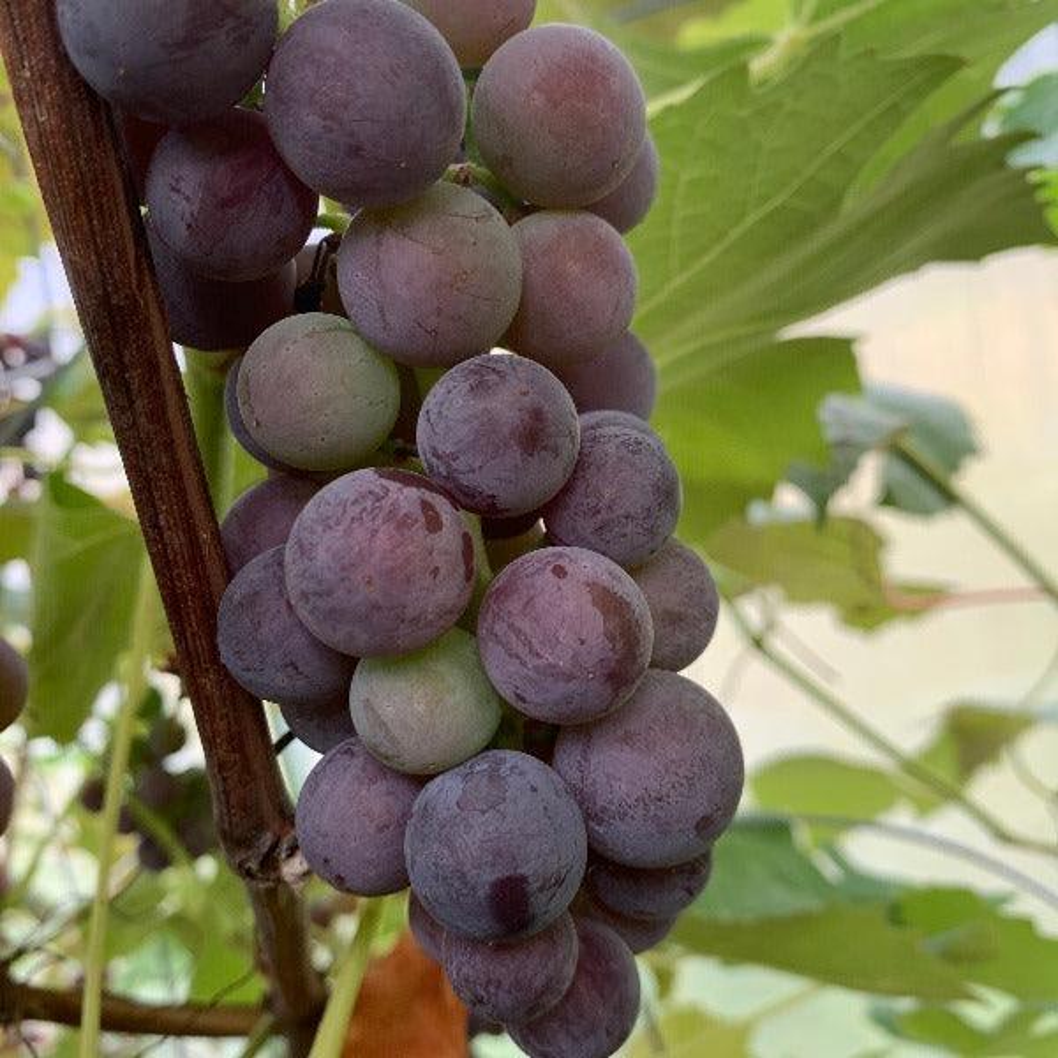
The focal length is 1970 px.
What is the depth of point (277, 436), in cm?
21.6
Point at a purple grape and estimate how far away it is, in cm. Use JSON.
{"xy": [655, 773], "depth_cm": 21.2}
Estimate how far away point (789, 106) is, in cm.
28.1
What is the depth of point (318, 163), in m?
0.202
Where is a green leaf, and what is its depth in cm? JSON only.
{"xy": [831, 951], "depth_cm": 35.4}
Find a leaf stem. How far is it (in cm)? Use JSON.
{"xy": [113, 810], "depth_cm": 26.6}
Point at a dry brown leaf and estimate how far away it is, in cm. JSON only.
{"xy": [406, 1009], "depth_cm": 26.2}
